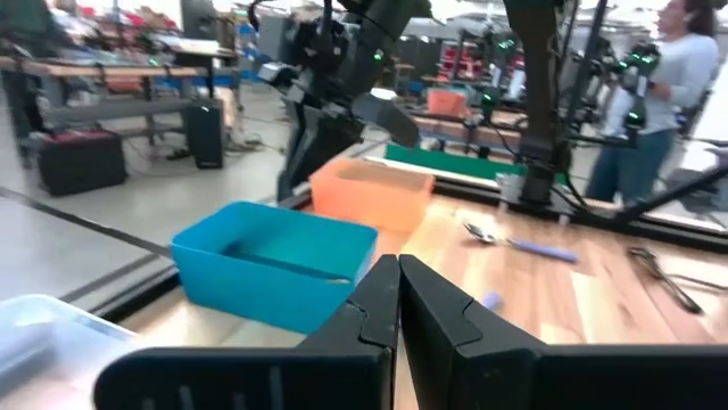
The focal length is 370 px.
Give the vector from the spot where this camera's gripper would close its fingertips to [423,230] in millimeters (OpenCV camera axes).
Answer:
(80, 16, 474)

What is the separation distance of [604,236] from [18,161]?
416.1 centimetres

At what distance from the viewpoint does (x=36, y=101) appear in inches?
110.92

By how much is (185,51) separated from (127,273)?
2.57 metres

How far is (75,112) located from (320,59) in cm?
337.2

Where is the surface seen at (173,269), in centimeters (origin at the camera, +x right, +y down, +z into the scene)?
(-20.3, 6.4, 38.6)

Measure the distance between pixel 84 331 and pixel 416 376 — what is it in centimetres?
26.6

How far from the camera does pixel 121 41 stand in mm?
3338

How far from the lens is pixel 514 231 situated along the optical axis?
0.61 metres

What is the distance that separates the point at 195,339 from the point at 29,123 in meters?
3.66

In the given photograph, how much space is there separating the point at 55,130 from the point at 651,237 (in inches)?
140.45

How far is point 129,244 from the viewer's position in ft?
6.76

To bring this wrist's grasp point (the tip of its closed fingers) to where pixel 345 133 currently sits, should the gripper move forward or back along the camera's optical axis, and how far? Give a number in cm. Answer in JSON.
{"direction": "forward", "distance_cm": 21.5}

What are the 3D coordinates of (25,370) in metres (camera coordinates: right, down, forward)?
(-0.241, 0.114, 0.258)

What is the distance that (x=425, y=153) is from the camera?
1607mm

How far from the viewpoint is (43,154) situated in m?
2.41

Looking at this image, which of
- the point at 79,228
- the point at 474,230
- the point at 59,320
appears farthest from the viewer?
the point at 79,228

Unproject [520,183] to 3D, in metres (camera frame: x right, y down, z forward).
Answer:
(0.319, -0.051, 0.763)

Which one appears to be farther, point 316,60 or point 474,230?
point 474,230

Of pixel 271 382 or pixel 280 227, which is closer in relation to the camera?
pixel 271 382

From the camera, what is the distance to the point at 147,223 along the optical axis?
7.601 feet

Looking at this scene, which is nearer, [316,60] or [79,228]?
[316,60]

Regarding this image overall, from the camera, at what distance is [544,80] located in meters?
0.56

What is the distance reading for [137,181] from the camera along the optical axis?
9.685ft

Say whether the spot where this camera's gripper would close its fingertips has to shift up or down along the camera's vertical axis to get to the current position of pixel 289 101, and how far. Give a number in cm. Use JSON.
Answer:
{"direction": "up", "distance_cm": 11.4}

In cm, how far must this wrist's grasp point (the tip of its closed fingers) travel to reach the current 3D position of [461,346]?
5.2

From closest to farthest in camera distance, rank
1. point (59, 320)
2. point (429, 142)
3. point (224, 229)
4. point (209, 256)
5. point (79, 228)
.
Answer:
point (59, 320) → point (209, 256) → point (224, 229) → point (429, 142) → point (79, 228)
